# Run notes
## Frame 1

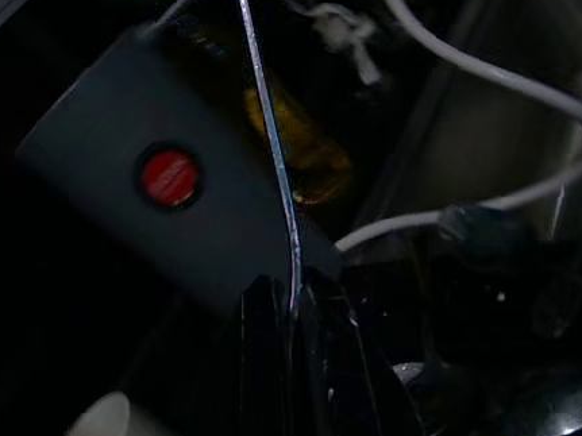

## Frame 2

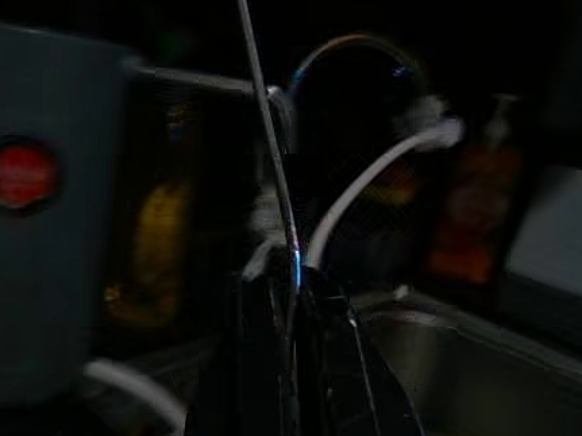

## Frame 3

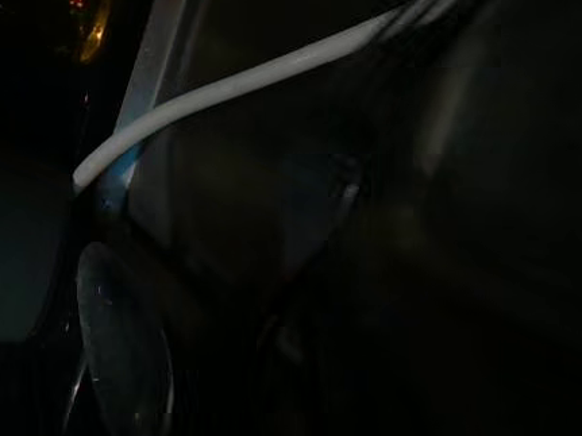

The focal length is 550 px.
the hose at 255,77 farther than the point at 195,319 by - 14.4 cm
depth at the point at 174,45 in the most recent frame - 28.3 cm
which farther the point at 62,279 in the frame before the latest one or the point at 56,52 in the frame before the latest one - the point at 62,279 in the frame before the latest one
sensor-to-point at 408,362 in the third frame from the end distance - 31.0 cm
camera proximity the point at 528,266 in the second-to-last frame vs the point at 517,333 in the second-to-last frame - the point at 517,333 in the second-to-last frame
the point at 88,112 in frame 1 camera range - 31.9 cm
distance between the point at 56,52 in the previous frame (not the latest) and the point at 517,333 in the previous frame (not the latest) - 62.5 cm
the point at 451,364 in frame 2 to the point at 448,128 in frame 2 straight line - 31.9 cm
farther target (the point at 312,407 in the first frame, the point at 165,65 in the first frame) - the point at 165,65 in the first frame
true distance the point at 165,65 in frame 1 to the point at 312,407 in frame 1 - 31.0 cm
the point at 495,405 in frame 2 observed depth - 68.8 cm
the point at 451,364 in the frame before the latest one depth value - 72.2 cm
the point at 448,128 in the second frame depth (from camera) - 57.3 cm
